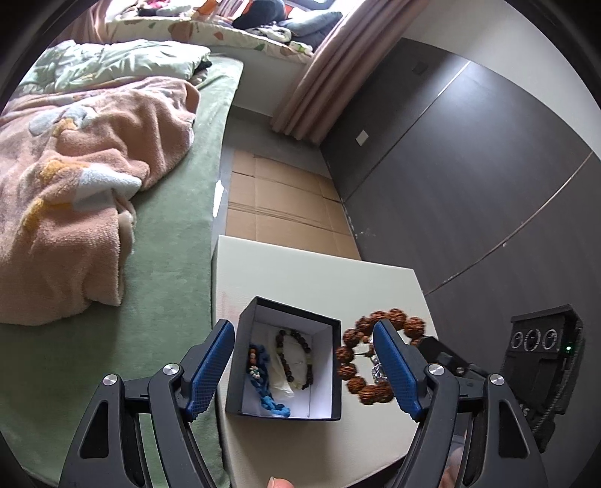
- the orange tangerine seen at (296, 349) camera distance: orange tangerine not visible
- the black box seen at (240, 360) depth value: 18.5 centimetres
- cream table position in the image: (319, 278)
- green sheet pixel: (162, 263)
